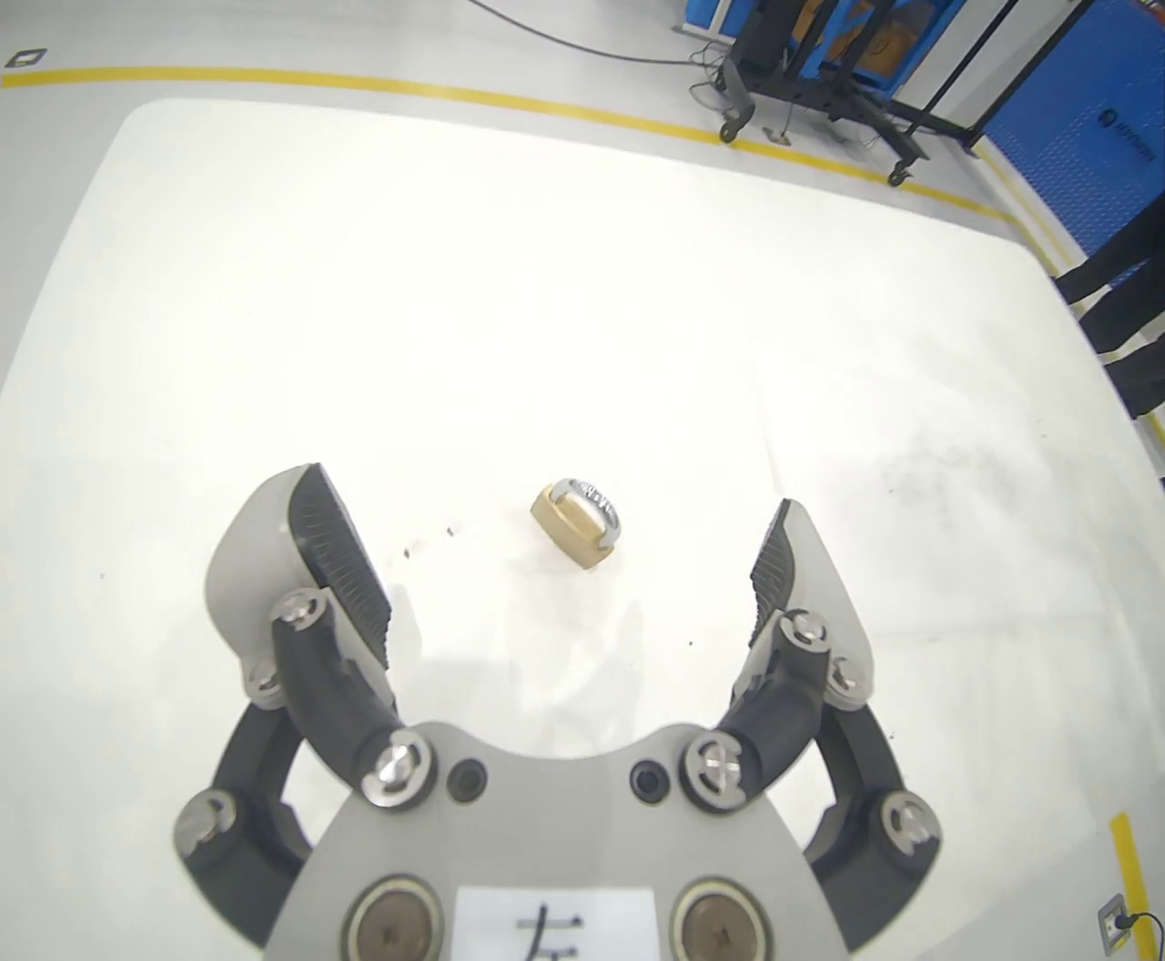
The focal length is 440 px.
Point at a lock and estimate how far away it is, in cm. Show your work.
Pixel: (575, 522)
Opposite edges: (550, 485), (609, 554)
Apparent span = sqrt((609 - 550)**2 + (554 - 485)**2) = 91 px
Actual span ~ 4.4 cm
Distance = focal length * actual span / apparent span = 440 * 4.4 / 91 = 21.3 cm
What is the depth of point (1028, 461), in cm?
35.9
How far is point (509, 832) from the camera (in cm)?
5.3
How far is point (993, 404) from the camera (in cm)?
37.5
